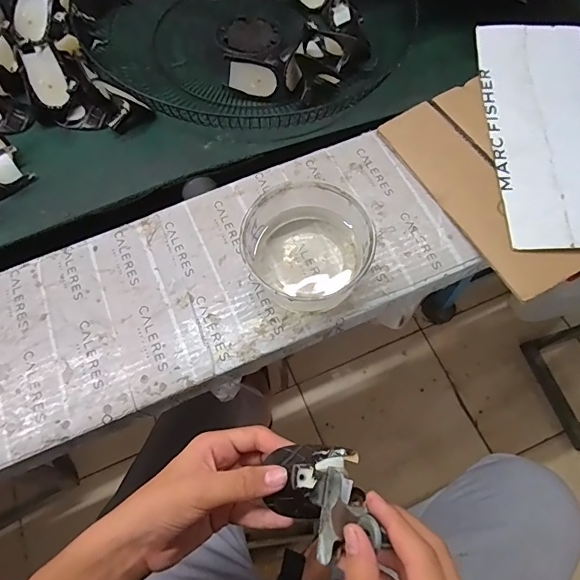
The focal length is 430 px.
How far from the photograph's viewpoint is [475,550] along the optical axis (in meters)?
0.45

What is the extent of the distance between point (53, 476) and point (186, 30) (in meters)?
1.04

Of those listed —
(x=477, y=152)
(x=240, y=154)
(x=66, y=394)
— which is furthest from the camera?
(x=240, y=154)

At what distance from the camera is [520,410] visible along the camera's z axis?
1.15 metres

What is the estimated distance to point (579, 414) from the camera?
116.1 centimetres

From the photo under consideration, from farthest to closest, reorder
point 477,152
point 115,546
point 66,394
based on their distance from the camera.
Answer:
1. point 477,152
2. point 66,394
3. point 115,546

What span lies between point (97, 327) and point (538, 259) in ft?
1.42

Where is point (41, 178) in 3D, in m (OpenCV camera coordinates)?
(-0.301, -0.134, 0.519)

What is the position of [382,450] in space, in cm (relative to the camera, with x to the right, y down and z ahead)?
(24.3, 42.3, 112.6)

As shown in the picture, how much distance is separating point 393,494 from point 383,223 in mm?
868

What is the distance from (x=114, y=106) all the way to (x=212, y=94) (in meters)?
0.12

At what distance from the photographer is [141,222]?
467 mm

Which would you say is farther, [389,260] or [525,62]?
[525,62]

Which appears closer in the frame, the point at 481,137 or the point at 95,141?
the point at 481,137

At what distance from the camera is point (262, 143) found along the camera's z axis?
1.735 feet

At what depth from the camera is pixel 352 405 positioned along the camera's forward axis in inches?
46.71

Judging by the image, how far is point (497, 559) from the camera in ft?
1.44

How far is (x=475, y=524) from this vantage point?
0.47 meters

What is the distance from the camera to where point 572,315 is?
3.836 ft

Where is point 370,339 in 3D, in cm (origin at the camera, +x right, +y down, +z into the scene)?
(23.4, 14.4, 124.0)

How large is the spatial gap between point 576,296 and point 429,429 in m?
0.54

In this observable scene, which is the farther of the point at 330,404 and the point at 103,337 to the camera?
the point at 330,404

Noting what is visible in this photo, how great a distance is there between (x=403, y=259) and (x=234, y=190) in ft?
0.65
